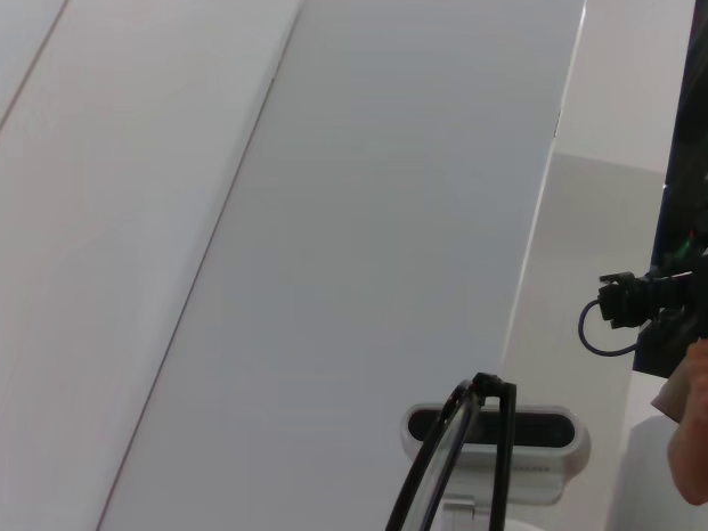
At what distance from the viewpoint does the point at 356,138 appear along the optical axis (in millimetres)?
885

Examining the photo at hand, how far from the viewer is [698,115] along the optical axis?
13.911ft

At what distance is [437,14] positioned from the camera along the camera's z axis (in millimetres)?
960

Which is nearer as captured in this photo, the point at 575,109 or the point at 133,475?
the point at 133,475

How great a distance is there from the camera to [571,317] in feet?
5.841

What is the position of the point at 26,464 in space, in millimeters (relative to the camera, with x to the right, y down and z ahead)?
(-288, 175, 612)

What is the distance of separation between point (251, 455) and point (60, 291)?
27.6 cm

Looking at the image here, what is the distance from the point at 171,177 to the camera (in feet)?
2.385

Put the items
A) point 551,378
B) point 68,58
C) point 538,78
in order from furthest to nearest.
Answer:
point 551,378, point 538,78, point 68,58

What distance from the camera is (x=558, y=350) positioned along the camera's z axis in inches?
69.00

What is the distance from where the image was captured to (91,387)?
669 mm

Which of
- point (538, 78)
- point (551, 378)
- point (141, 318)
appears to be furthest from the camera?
point (551, 378)

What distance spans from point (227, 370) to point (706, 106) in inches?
163.77

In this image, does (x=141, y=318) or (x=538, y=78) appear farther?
(x=538, y=78)

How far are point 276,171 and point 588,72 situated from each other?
1481mm

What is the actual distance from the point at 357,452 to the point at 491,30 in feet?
1.912

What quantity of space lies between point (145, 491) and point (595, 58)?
71.66 inches

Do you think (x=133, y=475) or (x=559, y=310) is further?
(x=559, y=310)

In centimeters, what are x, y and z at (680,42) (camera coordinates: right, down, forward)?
(94.3, -64.6, 204.8)

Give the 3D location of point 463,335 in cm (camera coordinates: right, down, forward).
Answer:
(12.1, 7.8, 76.9)

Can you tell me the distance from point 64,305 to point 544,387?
1355 millimetres

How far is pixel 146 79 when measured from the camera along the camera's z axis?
25.73 inches

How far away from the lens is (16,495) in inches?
24.00
